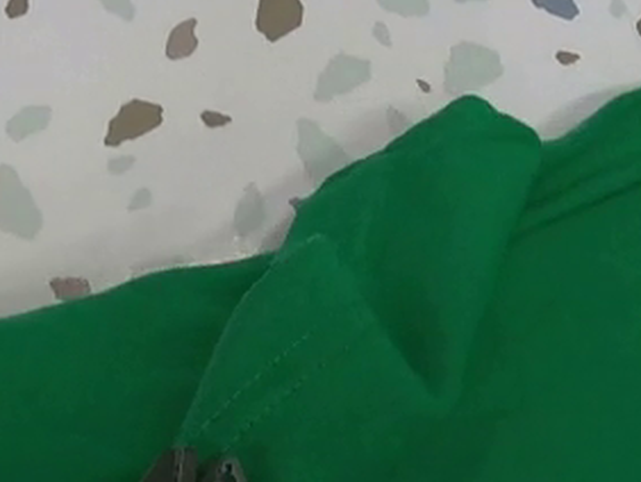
<question>Roughly how far is the surface at x=523, y=242 from the surface at x=205, y=30 in the actual scene?</question>
<answer>It comes to 115 mm.</answer>
<question>does the camera sit more than 700 mm from the surface at x=555, y=55</question>
<answer>no</answer>
<question>Determine whether the surface at x=471, y=253 is positioned at a distance of less than 320 mm from the camera.</question>
<answer>yes</answer>
<question>How far away does the surface at x=285, y=5 sit from the point where this was shot?</question>
<answer>Around 276 mm.</answer>
<question>Let me know the depth of the surface at x=205, y=30.</question>
<answer>The surface at x=205, y=30 sits about 268 mm away.</answer>
<question>Need depth of the surface at x=523, y=242 from the camera.</question>
<answer>The camera is 275 mm from the surface at x=523, y=242.</answer>
<question>Is the surface at x=282, y=28 farther from the camera than the surface at x=426, y=321?</question>
<answer>yes</answer>
